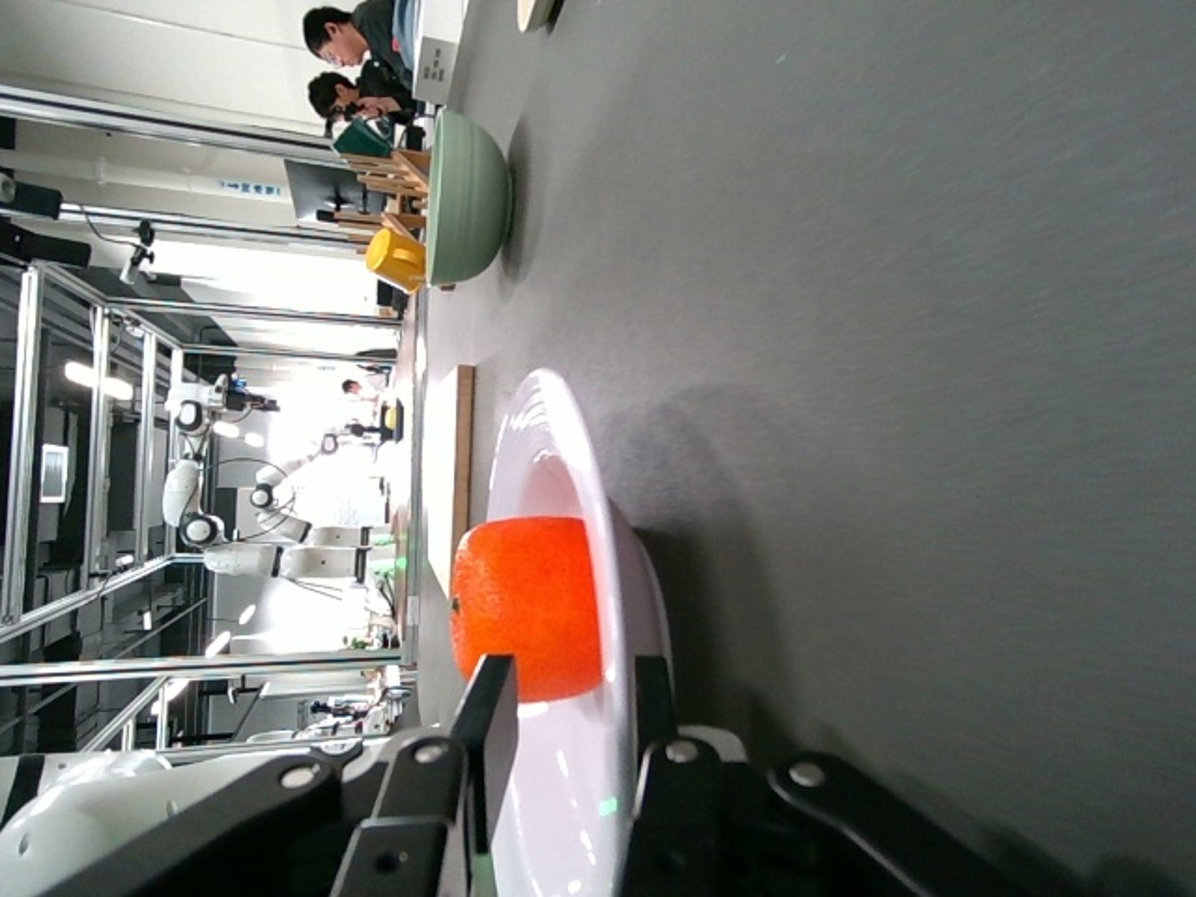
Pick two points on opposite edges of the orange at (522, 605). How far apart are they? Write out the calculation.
True size ~ 5.6 cm
Endpoints: (516, 518), (530, 699)
Size in the image = sqrt((530 - 516)**2 + (699 - 518)**2) = 182 px
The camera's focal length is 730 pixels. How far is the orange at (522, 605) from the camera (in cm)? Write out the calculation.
Distance = focal length * true size / size in the image = 730 * 5.6 / 182 = 22.5 cm
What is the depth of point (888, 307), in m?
0.133
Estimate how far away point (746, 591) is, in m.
0.179
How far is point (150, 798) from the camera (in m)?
0.630
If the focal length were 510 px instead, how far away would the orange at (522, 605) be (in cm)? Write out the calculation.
Distance = focal length * true size / size in the image = 510 * 5.6 / 182 = 15.7 cm
